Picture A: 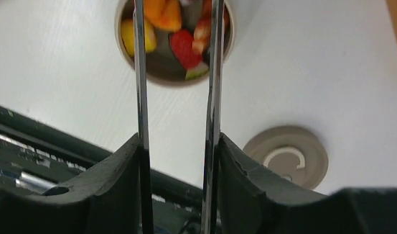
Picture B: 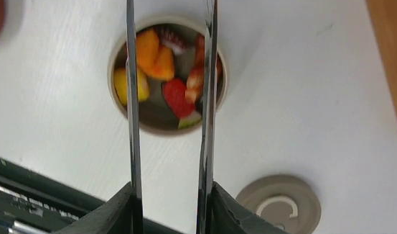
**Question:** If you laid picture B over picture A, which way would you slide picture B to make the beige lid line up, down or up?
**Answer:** up

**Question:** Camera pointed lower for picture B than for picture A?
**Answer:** no

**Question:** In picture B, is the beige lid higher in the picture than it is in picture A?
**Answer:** no

